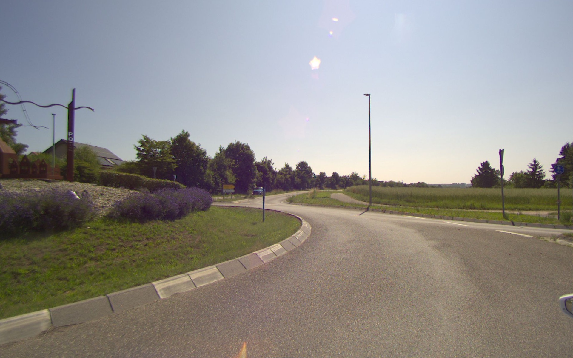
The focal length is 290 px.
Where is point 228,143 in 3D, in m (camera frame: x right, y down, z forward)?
(-12.60, -7.65, 61.33)

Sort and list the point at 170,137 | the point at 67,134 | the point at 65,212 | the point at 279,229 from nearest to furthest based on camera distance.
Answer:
1. the point at 65,212
2. the point at 279,229
3. the point at 67,134
4. the point at 170,137

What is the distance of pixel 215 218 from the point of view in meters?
9.93

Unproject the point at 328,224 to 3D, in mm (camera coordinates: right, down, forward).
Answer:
(1402, 1489, 10413)

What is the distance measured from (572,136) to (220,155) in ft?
226

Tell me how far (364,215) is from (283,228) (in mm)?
6809

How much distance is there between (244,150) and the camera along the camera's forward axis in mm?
60483

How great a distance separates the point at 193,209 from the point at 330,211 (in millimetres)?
8652

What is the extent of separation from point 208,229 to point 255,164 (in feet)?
225

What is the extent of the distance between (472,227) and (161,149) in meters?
35.4

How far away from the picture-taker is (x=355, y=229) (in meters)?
9.40

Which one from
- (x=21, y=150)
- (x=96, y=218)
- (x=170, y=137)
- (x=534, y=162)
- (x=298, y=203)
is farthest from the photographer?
(x=534, y=162)

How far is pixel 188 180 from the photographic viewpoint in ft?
139

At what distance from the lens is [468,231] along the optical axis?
9.79 m

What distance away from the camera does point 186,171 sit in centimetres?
4103

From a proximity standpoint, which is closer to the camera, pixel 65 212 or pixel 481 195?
pixel 65 212

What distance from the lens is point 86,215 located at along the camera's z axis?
658 cm

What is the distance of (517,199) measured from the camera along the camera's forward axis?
24.3 metres

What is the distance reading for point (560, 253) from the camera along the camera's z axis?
668 cm

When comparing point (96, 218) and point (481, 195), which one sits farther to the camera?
point (481, 195)

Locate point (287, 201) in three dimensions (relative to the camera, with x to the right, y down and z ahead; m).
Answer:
(-0.09, 1.89, 28.30)

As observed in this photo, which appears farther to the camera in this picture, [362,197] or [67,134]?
[362,197]

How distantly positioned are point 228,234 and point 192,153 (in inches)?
1398
